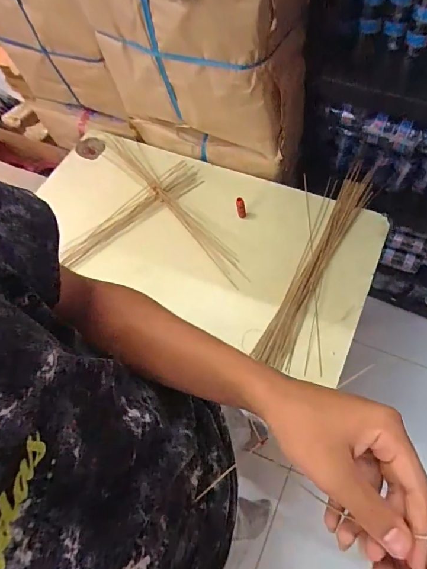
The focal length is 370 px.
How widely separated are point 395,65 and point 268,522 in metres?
1.361

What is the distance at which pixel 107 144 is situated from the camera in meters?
0.998

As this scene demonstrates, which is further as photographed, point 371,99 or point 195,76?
point 371,99

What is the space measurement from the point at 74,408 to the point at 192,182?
697mm

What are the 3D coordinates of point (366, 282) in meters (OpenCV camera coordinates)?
(0.303, -0.006, 0.696)

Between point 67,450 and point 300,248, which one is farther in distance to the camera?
point 300,248

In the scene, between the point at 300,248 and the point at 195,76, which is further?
the point at 300,248

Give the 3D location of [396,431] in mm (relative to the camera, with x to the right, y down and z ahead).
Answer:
(130, 102, 251)

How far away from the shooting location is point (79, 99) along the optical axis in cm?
104.4

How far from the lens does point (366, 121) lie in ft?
2.665

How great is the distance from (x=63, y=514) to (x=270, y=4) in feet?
2.032

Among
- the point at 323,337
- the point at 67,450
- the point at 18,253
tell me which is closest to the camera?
the point at 67,450

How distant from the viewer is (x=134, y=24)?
2.179 ft

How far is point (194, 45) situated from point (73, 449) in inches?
24.59

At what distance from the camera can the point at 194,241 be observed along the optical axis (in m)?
0.820

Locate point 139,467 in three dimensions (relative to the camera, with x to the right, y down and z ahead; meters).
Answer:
(-0.055, 0.142, 0.309)

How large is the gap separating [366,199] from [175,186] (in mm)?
440

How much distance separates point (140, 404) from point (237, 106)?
57.3 centimetres

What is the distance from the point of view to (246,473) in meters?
1.288

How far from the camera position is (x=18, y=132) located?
1.320m

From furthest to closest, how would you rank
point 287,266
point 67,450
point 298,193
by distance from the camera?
point 298,193 > point 287,266 > point 67,450

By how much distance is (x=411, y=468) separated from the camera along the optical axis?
244 mm

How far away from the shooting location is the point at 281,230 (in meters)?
0.794
